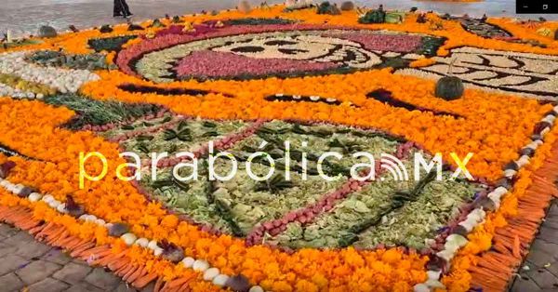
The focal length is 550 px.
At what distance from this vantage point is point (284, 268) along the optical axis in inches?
180

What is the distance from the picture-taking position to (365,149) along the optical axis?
276 inches

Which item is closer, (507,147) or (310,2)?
(507,147)

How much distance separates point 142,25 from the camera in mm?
17391

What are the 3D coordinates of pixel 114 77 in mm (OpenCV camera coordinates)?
(-3091, -1287, 10367)

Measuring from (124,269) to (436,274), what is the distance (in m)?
2.62

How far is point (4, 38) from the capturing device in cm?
1528

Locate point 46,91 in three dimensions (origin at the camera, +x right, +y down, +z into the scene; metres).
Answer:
(-4.02, -0.94, 9.53)

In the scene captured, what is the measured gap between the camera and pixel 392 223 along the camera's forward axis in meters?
5.28

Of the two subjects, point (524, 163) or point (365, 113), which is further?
point (365, 113)

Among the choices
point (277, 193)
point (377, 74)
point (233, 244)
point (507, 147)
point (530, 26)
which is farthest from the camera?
point (530, 26)

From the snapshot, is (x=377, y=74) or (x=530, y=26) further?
(x=530, y=26)

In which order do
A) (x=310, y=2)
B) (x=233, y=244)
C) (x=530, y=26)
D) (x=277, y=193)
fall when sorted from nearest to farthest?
1. (x=233, y=244)
2. (x=277, y=193)
3. (x=530, y=26)
4. (x=310, y=2)

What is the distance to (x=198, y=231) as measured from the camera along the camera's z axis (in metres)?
5.19

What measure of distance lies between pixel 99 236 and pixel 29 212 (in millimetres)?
1178

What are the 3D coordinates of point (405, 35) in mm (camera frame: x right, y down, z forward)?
(3394, -2946, 14719)

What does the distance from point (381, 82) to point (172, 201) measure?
534 centimetres

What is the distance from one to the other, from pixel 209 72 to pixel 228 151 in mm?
4061

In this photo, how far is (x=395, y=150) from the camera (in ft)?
22.9

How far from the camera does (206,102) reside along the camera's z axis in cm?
861

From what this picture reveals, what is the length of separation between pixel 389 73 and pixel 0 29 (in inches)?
573

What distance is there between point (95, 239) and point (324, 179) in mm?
2513

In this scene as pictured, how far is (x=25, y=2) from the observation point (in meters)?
27.2
